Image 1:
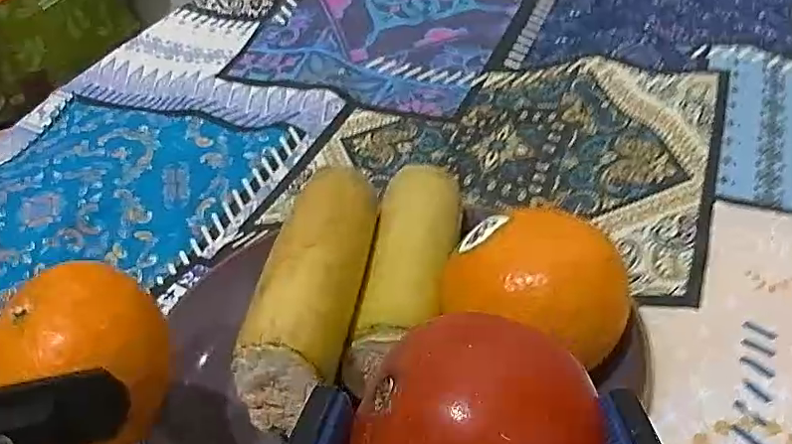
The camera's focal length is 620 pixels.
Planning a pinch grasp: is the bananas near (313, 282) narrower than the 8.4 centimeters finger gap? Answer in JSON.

{"answer": true}

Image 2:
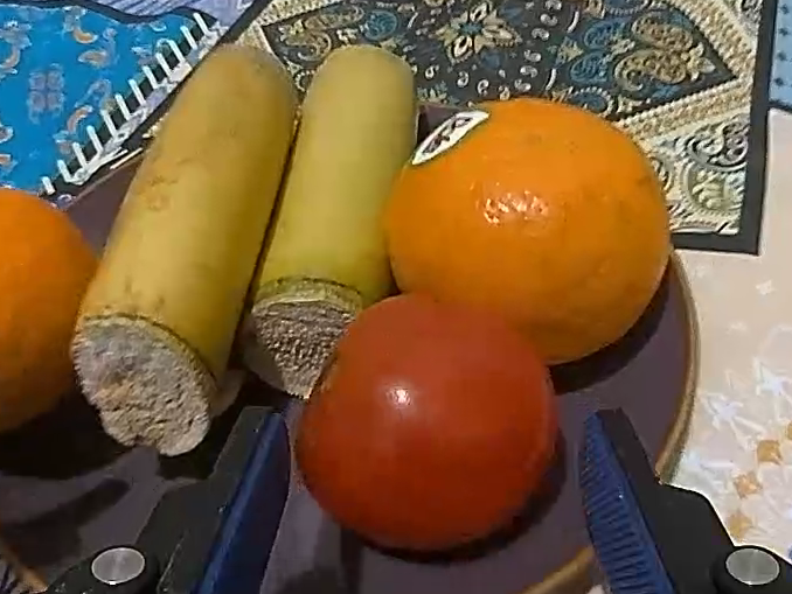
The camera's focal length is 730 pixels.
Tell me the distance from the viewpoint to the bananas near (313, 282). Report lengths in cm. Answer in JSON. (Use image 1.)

{"answer_cm": 19.6}

